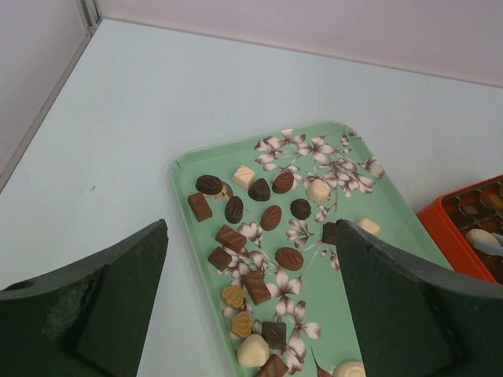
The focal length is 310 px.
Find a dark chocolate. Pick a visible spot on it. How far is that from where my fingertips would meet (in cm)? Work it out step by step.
Where the fingertips would meet: at (250, 227), depth ≈ 14.9 cm
Dark chocolate: at (198, 203), depth ≈ 39.2 cm
Forward = object depth − fingertip depth = 39.2 − 14.9 = 24.3 cm
Right of the fingertips ≈ -6.9 cm
Down from the fingertips ≈ -0.1 cm
Total distance = √(forward² + right² + down²) = √(24.3² + (-6.9)² + (-0.1)²) = 25.3 cm
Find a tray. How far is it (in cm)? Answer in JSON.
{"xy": [327, 151], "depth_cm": 48.9}
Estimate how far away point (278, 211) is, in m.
0.40
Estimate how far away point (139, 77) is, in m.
0.52
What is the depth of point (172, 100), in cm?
50.1
